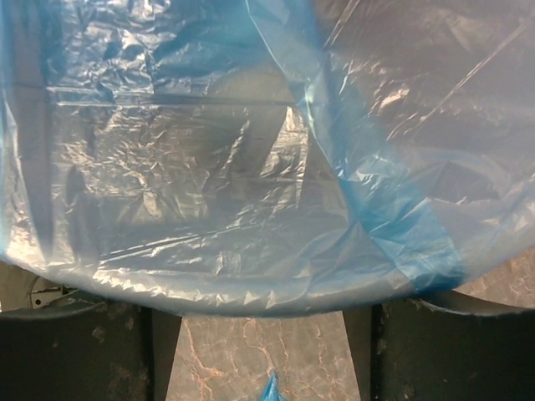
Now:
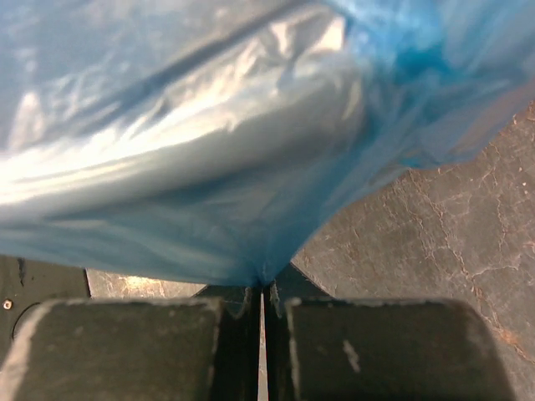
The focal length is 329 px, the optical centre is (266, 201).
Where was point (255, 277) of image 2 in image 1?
on the gripper
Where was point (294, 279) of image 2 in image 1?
on the gripper
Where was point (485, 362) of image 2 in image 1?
on the gripper
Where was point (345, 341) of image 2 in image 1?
on the gripper
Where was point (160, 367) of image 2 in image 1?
on the gripper
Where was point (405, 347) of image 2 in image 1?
on the gripper
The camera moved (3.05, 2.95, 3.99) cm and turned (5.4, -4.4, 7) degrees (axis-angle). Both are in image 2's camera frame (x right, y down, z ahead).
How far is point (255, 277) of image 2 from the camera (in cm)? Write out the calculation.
Match in image 1: it moves with the camera, so can't triangulate
Depth by eye ≈ 9.5 cm
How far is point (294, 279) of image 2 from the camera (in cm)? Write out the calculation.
Match in image 1: it moves with the camera, so can't triangulate
Depth by eye ≈ 9.3 cm
